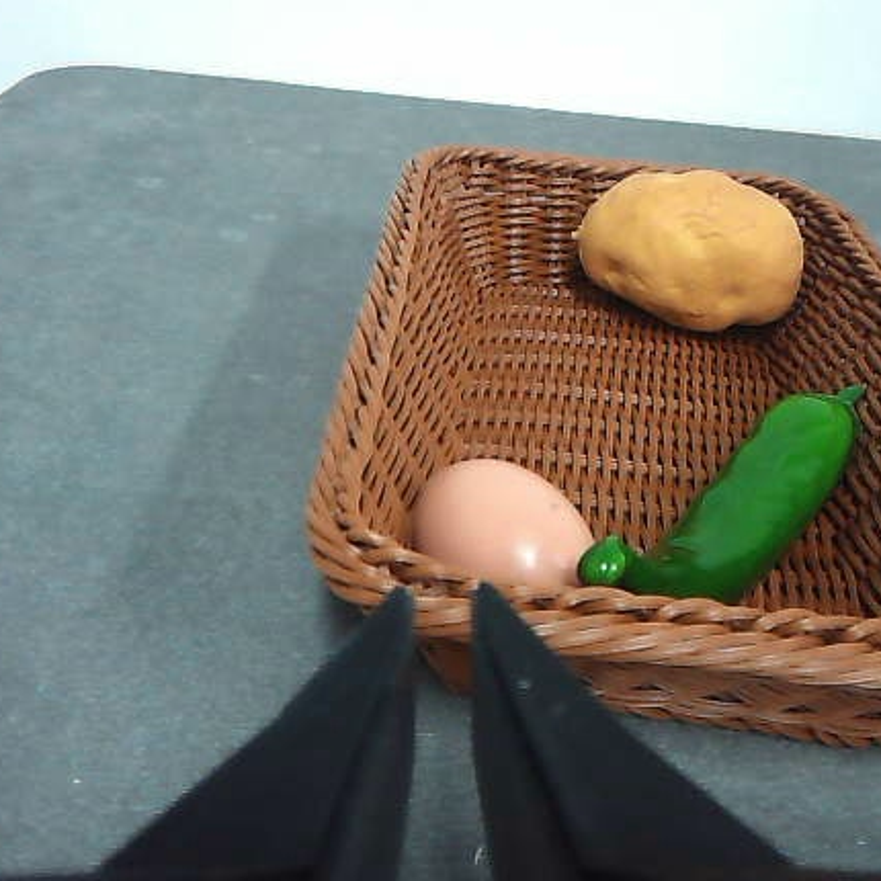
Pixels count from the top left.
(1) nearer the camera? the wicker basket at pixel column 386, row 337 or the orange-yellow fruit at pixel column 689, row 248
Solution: the wicker basket
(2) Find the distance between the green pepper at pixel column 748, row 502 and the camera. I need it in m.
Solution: 0.274 meters
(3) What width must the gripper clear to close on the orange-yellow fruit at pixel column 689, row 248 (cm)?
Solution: 9.1 centimeters
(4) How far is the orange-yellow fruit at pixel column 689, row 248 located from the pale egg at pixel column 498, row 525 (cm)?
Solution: 18.2 centimeters
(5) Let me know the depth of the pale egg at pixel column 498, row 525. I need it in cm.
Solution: 24.2 centimeters
